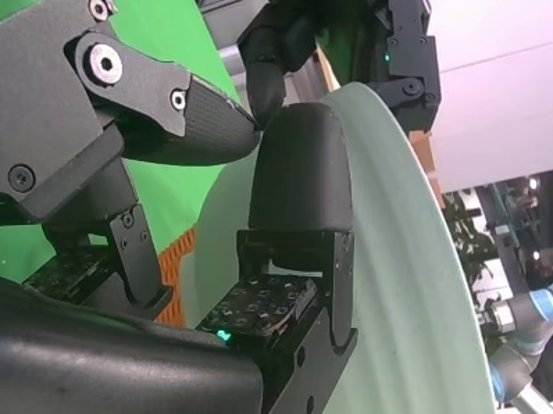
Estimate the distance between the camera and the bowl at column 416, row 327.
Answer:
Approximately 17.3 cm.
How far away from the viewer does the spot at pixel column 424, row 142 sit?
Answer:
Approximately 240.4 cm.
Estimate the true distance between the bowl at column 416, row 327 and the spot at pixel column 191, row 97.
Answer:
Approximately 10.0 cm.
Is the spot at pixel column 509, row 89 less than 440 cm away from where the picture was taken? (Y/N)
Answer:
Y.
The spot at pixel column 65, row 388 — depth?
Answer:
Approximately 6.8 cm.
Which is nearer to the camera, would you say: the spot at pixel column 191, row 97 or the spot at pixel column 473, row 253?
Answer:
The spot at pixel column 191, row 97.
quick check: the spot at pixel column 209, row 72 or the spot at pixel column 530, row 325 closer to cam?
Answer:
The spot at pixel column 209, row 72.
